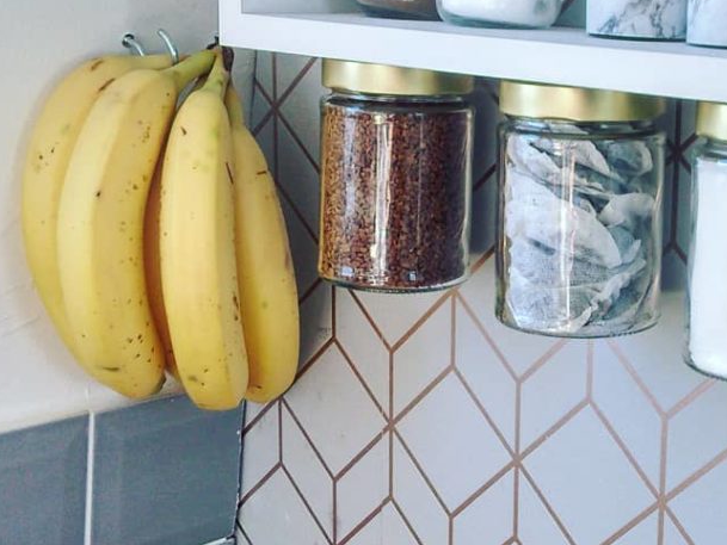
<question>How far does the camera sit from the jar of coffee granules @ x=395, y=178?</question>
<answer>About 1239 millimetres.</answer>
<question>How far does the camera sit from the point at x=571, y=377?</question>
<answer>About 1312 millimetres.</answer>
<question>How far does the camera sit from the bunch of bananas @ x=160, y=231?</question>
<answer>About 1293 millimetres.</answer>
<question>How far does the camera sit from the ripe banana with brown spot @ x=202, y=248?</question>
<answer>About 1281 millimetres.</answer>
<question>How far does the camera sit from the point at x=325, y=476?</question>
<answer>About 1455 millimetres.</answer>
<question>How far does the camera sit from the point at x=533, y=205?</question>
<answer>About 1190 millimetres.</answer>
